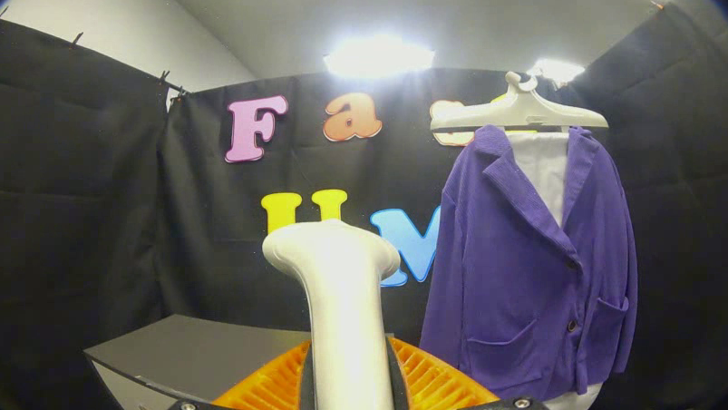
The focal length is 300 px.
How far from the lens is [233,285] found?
2.949 feet

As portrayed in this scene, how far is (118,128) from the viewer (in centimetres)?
74.0

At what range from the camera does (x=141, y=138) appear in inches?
31.34

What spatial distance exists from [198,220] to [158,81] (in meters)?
0.610

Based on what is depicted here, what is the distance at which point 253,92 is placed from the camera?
0.841 metres

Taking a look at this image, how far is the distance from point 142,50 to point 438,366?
1.262m

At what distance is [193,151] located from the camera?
86.2 centimetres

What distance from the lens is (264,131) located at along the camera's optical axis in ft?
2.844

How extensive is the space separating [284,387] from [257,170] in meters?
0.870

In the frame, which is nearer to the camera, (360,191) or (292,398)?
(292,398)

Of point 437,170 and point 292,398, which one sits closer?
point 292,398

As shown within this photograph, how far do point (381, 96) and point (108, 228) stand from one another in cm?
105.4

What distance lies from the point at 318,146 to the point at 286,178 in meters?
0.151

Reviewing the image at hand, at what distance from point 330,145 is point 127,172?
724mm

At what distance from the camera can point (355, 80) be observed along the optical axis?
82.9cm

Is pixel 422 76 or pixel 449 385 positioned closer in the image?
pixel 449 385

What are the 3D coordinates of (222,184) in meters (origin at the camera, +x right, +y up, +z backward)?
(-0.455, 0.078, -0.882)

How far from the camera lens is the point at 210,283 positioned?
0.900 metres

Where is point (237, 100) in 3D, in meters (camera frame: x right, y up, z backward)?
(-0.399, 0.389, -0.839)

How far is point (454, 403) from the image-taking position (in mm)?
74

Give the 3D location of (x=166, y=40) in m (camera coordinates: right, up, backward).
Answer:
(-0.748, 0.740, -0.779)
